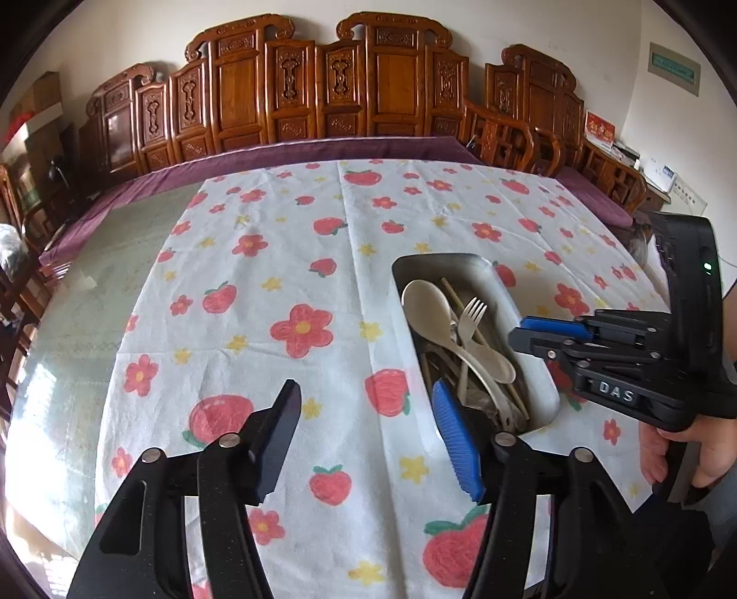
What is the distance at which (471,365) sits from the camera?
0.780ft

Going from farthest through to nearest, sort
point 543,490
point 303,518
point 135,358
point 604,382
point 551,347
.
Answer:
point 135,358 → point 303,518 → point 551,347 → point 604,382 → point 543,490

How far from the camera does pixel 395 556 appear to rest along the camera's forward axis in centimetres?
16.5

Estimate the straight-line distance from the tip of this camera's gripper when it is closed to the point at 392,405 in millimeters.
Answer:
135

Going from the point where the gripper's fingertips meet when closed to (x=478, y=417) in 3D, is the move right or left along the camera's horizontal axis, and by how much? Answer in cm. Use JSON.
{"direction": "right", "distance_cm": 4.0}

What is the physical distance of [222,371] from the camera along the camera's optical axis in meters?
0.265

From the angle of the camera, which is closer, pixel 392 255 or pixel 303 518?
pixel 303 518

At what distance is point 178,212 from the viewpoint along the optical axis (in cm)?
47.2

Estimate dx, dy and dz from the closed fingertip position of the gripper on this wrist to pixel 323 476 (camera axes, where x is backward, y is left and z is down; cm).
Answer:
(-7.8, 3.7, 10.2)

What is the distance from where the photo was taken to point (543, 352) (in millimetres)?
161

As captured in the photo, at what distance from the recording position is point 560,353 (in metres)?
0.147

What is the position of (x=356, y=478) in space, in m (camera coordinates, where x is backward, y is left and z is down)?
(-0.209, 0.009, 0.138)

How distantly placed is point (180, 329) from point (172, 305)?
0.051 metres

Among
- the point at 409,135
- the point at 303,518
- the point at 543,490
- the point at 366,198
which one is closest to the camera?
the point at 543,490

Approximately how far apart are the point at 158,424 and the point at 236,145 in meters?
1.241

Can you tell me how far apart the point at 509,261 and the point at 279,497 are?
16.66 inches

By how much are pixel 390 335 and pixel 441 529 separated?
0.201m

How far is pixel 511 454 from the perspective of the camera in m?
0.069

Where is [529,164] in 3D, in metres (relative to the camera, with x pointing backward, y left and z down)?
(-0.714, -0.522, -0.482)

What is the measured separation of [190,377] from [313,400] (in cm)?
14.0

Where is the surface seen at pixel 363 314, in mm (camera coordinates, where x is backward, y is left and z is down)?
(-319, 5, 1)

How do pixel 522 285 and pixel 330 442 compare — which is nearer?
pixel 330 442

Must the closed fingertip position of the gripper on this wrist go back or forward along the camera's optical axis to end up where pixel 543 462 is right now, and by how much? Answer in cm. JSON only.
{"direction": "back", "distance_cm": 6.4}

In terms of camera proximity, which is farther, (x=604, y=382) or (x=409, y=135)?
(x=409, y=135)

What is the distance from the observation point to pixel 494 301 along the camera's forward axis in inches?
11.95

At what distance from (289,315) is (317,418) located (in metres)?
0.125

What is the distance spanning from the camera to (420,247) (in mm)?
399
